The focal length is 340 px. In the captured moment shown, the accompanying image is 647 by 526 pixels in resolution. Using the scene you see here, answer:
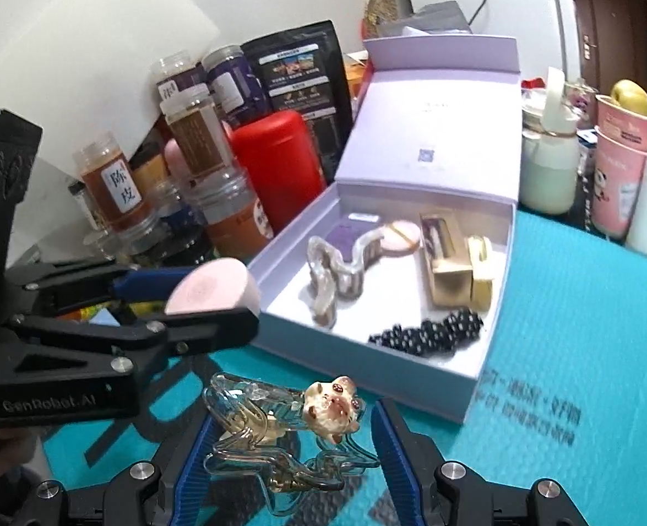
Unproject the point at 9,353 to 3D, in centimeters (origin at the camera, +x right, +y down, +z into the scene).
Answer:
(-10.1, 2.5, 7.1)

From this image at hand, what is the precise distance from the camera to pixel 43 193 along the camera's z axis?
34.8cm

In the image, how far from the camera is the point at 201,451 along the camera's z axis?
0.078 meters

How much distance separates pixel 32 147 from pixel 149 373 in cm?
13.3

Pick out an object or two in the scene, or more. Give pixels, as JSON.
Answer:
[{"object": "teal mat", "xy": [581, 434]}]

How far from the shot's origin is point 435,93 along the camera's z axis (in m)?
0.406

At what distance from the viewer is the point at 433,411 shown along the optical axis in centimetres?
22.1

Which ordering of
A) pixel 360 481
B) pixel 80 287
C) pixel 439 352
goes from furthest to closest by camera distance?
1. pixel 439 352
2. pixel 360 481
3. pixel 80 287

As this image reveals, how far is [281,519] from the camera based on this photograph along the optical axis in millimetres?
178

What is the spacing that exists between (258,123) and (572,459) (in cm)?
46.7

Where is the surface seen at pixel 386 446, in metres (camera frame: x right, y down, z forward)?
(0.020, 0.054, 0.089)

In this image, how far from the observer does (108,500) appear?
0.049 meters

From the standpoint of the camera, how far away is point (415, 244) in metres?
0.365

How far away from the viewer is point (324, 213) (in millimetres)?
412

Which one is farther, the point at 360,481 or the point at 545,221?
the point at 545,221

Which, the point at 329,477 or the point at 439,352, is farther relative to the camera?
the point at 439,352

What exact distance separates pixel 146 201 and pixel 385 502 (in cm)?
40.6

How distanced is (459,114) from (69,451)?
59.8 centimetres
